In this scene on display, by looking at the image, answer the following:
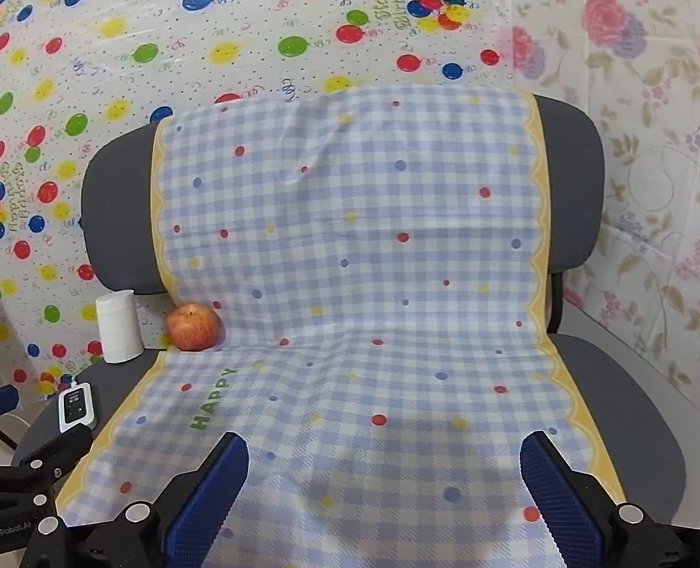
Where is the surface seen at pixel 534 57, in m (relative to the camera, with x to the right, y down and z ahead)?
(0.368, -0.505, 0.588)

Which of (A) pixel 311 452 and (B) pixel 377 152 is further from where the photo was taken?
(B) pixel 377 152

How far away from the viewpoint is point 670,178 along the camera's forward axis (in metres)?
0.366

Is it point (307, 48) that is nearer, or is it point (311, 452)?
point (311, 452)

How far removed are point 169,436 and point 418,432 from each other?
277mm

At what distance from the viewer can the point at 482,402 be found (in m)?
0.364

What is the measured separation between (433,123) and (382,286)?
24.5cm

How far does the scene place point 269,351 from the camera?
0.486 meters

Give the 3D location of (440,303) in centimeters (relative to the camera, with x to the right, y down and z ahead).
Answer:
(13.2, 2.7, 51.5)

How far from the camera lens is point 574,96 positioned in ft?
1.709

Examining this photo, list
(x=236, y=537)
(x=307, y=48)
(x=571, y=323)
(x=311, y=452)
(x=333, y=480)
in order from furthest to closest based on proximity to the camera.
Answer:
(x=571, y=323), (x=307, y=48), (x=311, y=452), (x=333, y=480), (x=236, y=537)

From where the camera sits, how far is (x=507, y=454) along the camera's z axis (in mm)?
292

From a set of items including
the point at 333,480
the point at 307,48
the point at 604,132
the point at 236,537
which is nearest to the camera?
the point at 236,537

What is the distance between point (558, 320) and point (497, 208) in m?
0.215

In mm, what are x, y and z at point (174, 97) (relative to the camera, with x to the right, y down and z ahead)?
(-321, -351, 541)

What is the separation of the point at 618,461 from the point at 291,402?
1.177 feet

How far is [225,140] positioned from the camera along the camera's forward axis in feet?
1.523

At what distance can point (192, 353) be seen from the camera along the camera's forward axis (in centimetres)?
50.0

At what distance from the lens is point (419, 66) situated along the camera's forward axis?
0.624 m

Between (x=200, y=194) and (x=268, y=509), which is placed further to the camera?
(x=200, y=194)

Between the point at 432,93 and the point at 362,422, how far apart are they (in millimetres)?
441

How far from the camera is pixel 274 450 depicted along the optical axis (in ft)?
1.035

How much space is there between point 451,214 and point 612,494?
1.273ft
